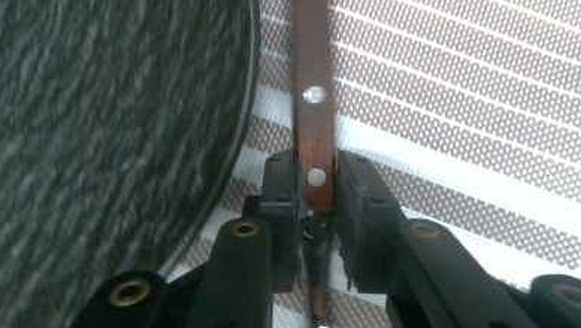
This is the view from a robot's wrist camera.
does the camera sit more than 6 cm from the spot at 309,270 -> yes
What's the camera depth reading for the spot at 244,61, in cm? -> 9.2 cm
Can you estimate how far the spot at 244,61 is from the spot at 510,163, in cm? -> 9.7 cm
How far back from the lens is the spot at 565,76, in cm? -> 12.0 cm
Give me the range from the camera to the spot at 472,14. Measure in cm. -> 12.1 cm
